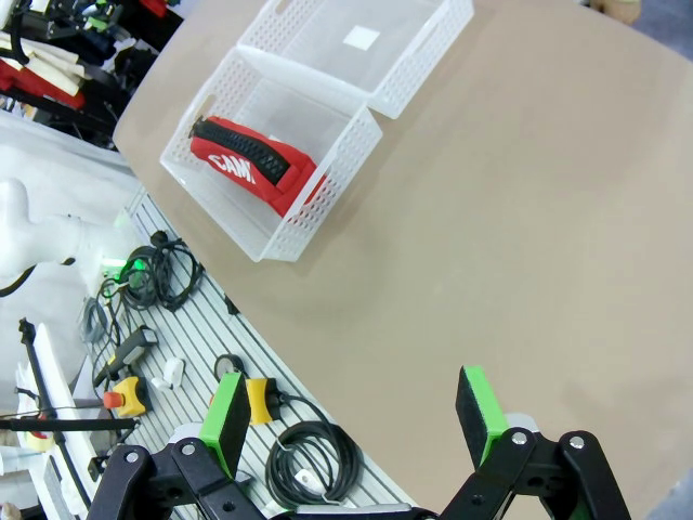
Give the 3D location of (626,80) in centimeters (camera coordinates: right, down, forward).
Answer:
(31.2, -20.8, 32.3)

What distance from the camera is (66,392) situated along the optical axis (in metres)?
0.84

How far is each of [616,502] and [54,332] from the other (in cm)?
240.6

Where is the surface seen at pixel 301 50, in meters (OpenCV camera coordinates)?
(-0.070, -0.340, 0.550)

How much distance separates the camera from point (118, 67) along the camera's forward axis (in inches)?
111.65

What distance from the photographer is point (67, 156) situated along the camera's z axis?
64.30 inches

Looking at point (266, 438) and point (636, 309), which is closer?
point (636, 309)

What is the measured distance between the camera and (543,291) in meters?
0.35

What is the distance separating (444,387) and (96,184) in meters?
2.02

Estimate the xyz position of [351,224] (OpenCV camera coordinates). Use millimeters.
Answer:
(6, -50, 458)

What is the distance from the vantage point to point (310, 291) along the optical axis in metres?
0.47

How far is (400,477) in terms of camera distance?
37.8 cm

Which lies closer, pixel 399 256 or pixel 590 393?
pixel 590 393

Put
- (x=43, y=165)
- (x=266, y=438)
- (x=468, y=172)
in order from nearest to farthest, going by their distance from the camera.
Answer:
(x=468, y=172) < (x=266, y=438) < (x=43, y=165)

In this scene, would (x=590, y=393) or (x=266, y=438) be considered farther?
(x=266, y=438)

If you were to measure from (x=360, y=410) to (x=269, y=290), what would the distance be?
19.0 centimetres

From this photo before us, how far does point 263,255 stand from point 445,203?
20.3cm

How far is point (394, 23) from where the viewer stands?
47.7cm

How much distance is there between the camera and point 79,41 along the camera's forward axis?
1.30 meters

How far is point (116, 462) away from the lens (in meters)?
0.08

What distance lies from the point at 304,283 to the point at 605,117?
398mm

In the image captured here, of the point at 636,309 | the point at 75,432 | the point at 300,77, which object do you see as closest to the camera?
the point at 636,309

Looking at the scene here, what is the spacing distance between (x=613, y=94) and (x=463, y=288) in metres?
0.28
